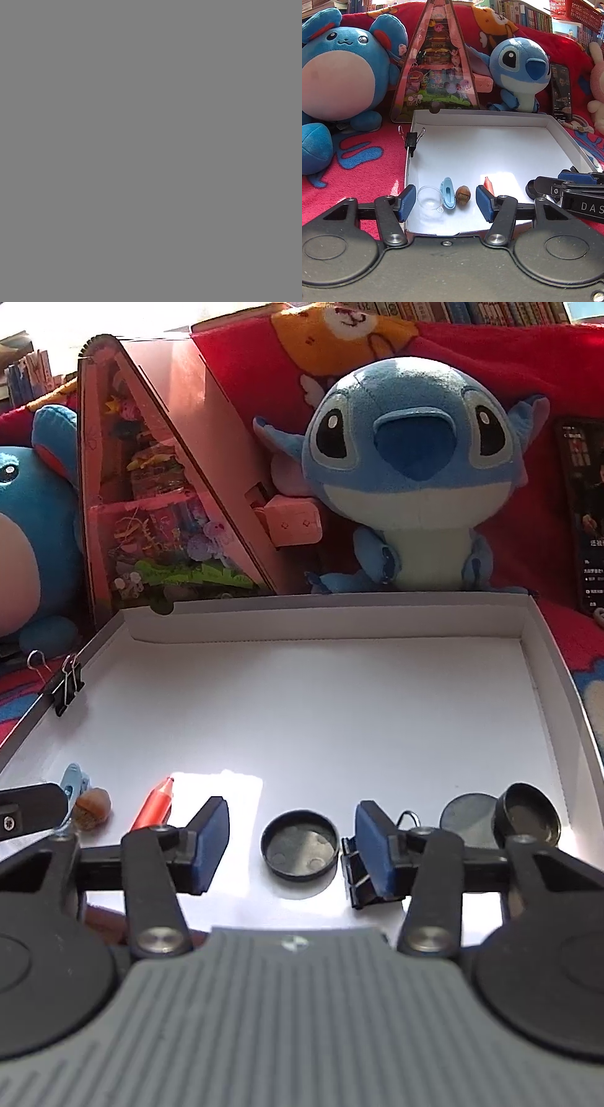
Input: Depth-wise, the white box seen at <562, 134> or the surface at <510, 174>: which comes first?
Output: The surface at <510, 174>
Input: how far away is the white box seen at <562, 134> from the surface at <510, 174>
In cm, please.
Output: 17.2 cm
Input: what depth is the surface at <370, 59> at
In cm, please.
Output: 22.9 cm
Input: What is the direct line distance between the surface at <453, 201> and the surface at <370, 59> in cm?
Output: 24.7 cm
Input: Is the surface at <312, 156> out past 9 cm from the camera?
Output: Yes
Input: For this image, determine the depth of the surface at <401, 98>. In cm, please.
Output: 30.0 cm
Input: distance from camera to the surface at <453, 201> in cm?
Output: 19.1 cm
Input: Could you estimate how far the surface at <531, 197> is from the camera in cm?
Output: 21.3 cm
